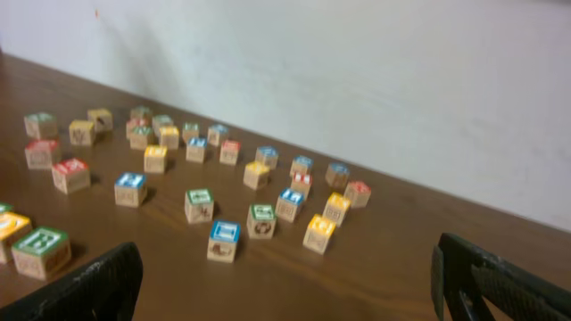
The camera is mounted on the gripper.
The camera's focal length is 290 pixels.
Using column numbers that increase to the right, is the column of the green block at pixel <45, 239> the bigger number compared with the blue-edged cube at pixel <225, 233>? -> no
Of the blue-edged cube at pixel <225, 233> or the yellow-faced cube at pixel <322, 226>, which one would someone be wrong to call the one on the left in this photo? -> the yellow-faced cube
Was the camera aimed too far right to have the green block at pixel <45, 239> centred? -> yes
